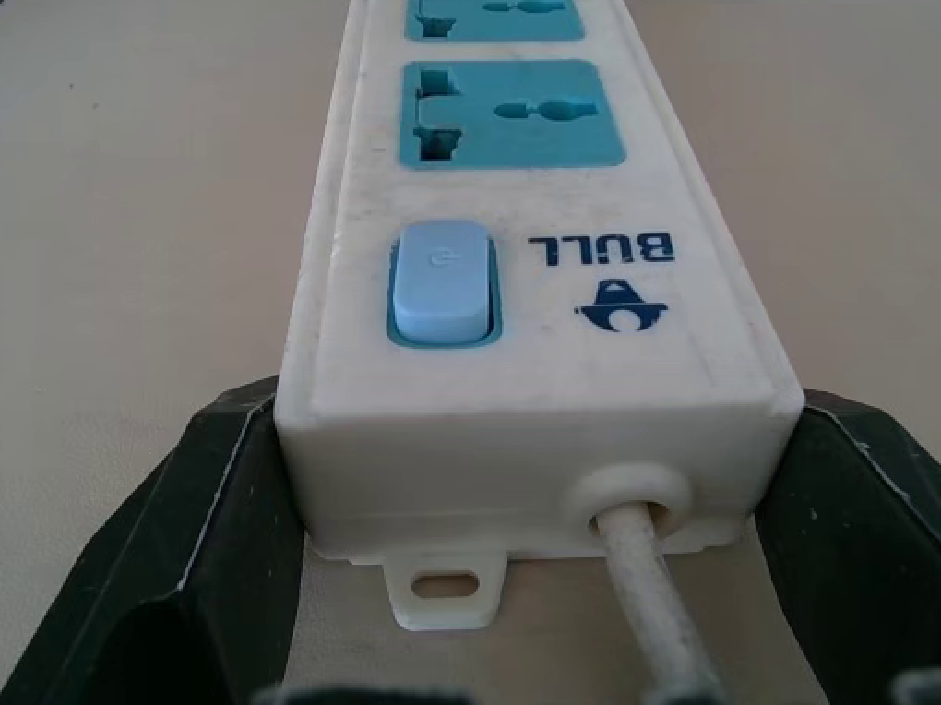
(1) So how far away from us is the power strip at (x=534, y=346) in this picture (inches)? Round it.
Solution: 3 inches
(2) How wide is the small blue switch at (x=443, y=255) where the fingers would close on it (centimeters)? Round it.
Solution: 1 centimeter
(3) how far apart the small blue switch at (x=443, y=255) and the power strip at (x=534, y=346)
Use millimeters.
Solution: 15 millimeters
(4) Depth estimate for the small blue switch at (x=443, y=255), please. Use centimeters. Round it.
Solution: 9 centimeters
